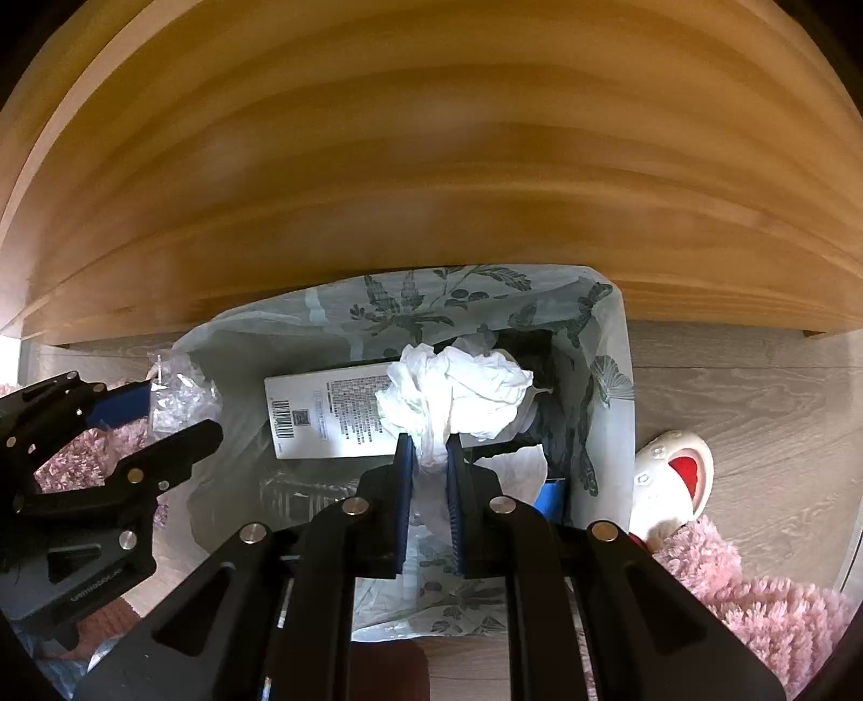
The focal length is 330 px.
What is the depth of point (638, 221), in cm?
9.8
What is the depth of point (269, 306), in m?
0.166
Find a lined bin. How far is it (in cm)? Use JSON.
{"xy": [614, 377], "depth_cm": 13.2}
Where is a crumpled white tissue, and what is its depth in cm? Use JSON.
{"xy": [459, 394], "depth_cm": 10.7}
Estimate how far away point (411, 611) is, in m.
0.149
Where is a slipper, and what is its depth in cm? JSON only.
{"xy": [675, 480], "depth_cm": 24.5}
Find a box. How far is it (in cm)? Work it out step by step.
Position in the image: (329, 411)
Edge pixels: (326, 370), (334, 458)
Size in the image = sqrt((334 - 326)^2 + (458 - 370)^2) = 88 px
True size ≈ 6.9 cm
Distance = focal length * true size / size in the image = 330 * 6.9 / 88 = 25.9 cm
